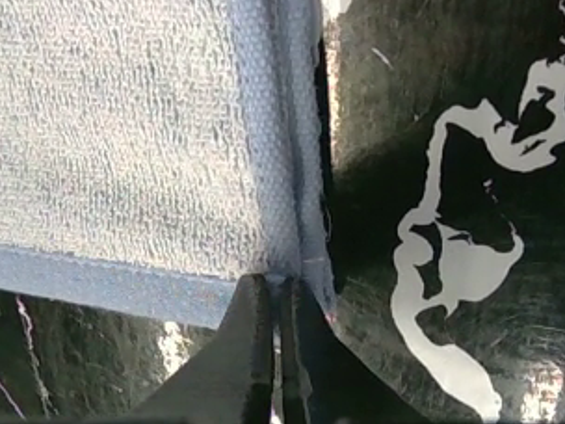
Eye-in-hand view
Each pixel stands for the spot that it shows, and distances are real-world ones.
What's the length of the vector from point (136, 294) to point (526, 253)?
Answer:
8.8 centimeters.
Can you tell me which is farther away, point (525, 201) or point (251, 356)?
Answer:
Point (525, 201).
Estimate depth: point (294, 328).
Answer:
11.4 centimeters.
Can you estimate how far point (525, 201) is from point (2, 257)?
Answer:
12.9 centimeters.
Could you estimate how far point (136, 294) is from the camera?
Answer:
17.0 centimeters.
